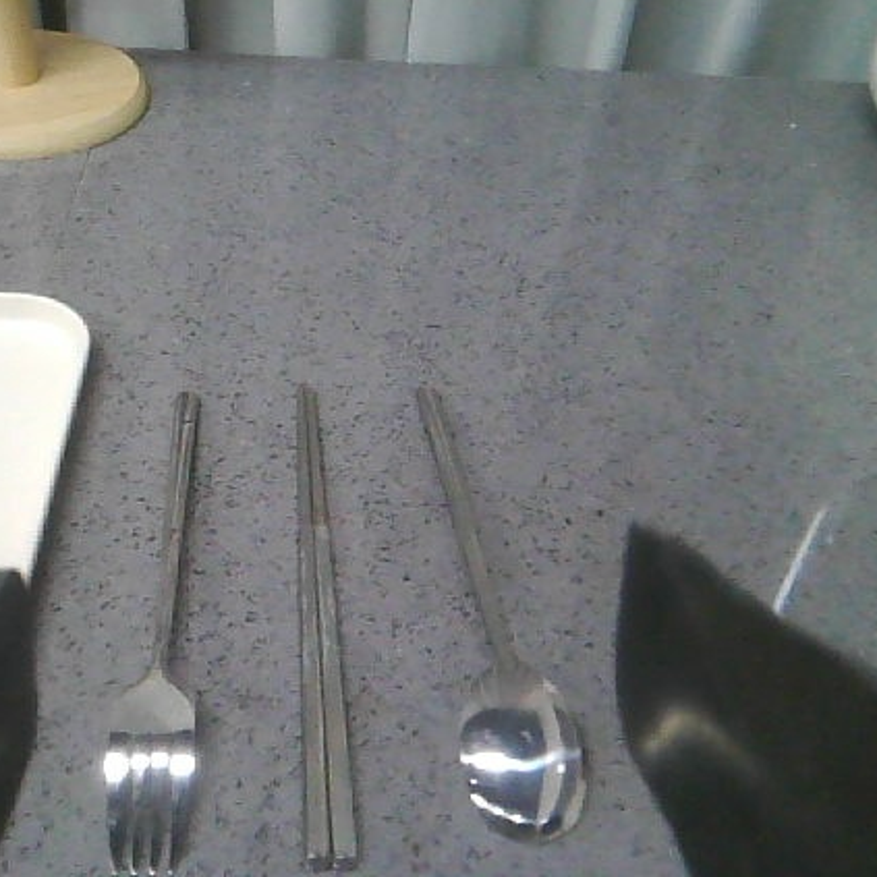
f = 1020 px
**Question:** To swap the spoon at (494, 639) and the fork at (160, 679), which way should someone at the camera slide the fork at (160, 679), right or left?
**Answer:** right

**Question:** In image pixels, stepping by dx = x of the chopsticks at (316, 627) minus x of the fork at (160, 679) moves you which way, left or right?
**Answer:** right

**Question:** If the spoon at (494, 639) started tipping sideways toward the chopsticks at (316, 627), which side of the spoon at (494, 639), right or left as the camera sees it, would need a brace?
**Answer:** left

